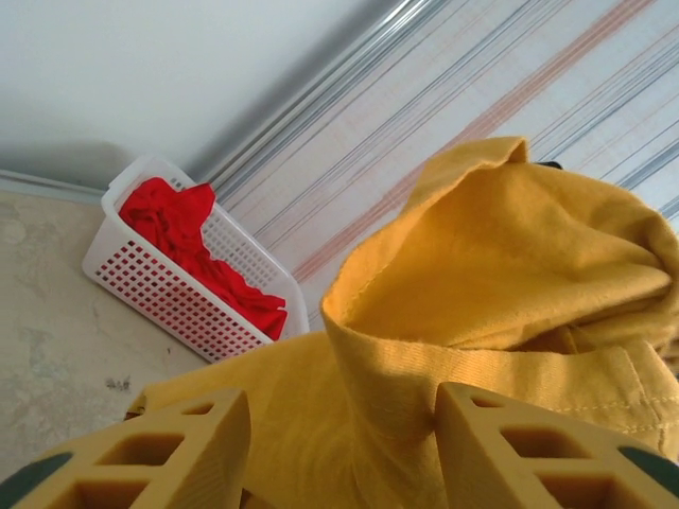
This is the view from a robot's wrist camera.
Operator: Which edge of the photo, left or right, is the basket at (123, 262) nearer to?
Robot: left
Operator: Should a rope on the yellow cloth at (520, 280) be pulled leftwards to centre it in the frame?
Robot: yes
Operator: Is it true that the part of the yellow cloth at (520, 280) is anywhere but the right half of the image?
Robot: no
